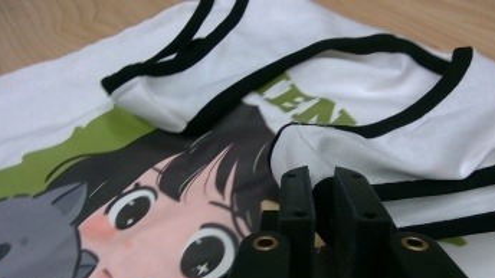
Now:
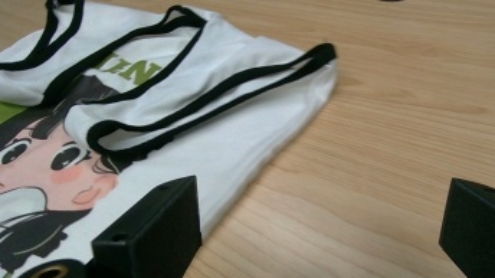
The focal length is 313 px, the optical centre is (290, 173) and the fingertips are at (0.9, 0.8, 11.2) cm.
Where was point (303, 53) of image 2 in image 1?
out of view
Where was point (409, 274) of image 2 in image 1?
out of view
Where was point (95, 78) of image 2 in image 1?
[257, 111]
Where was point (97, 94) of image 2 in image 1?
[255, 139]
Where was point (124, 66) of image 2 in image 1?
[298, 102]
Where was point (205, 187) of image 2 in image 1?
out of view
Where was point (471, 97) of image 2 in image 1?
out of view
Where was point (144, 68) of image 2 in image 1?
[330, 116]
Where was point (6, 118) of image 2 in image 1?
[132, 139]
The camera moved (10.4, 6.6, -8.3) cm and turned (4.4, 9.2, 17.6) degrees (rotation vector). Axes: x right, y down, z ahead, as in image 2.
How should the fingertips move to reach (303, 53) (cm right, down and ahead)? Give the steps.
Match in image 1: out of view, so can't triangulate
Depth by eye ≈ 24.0 cm
Right of the camera = (x − centre x) × depth ÷ focal length = (303 − 290) × 24.0 ÷ 313 = 1.0 cm
Down from the camera = (y − centre y) × depth ÷ focal length = (53 − 173) × 24.0 ÷ 313 = -9.2 cm
Offset = (right, down, depth) − fingertips = (1.0, -9.2, 24.0) − (0.9, 0.8, 11.2) = (0.1, -10.0, 12.8) cm
Would the fingertips close on that exact spot? no
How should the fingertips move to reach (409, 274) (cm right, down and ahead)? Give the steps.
Match in image 1: out of view, so can't triangulate
Depth by eye ≈ 13.7 cm
Right of the camera = (x − centre x) × depth ÷ focal length = (409 − 290) × 13.7 ÷ 313 = 5.2 cm
Down from the camera = (y − centre y) × depth ÷ focal length = (274 − 173) × 13.7 ÷ 313 = 4.4 cm
Offset = (right, down, depth) − fingertips = (5.2, 4.4, 13.7) − (0.9, 0.8, 11.2) = (4.3, 3.6, 2.5) cm
Would the fingertips close on that exact spot? no
